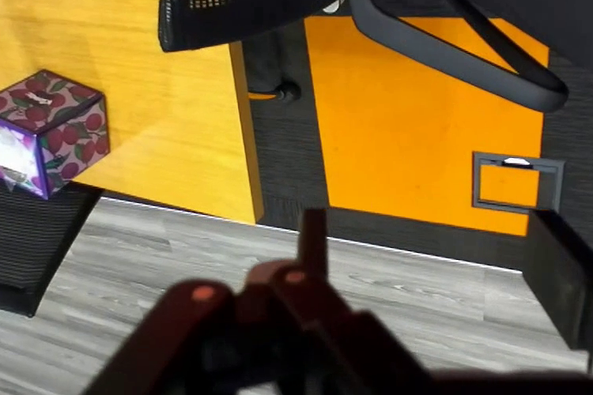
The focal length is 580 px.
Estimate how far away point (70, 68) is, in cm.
83.3
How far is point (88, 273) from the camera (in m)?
2.54
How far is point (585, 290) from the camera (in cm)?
12.9
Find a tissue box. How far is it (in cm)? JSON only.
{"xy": [41, 119], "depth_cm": 76.7}
